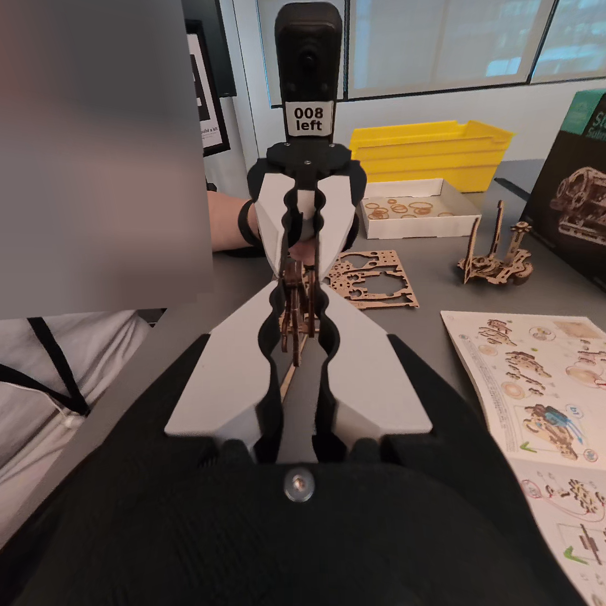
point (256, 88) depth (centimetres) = 236.6
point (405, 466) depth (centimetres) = 5.6
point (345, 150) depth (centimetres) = 22.6
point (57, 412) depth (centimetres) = 25.1
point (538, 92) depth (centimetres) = 219.1
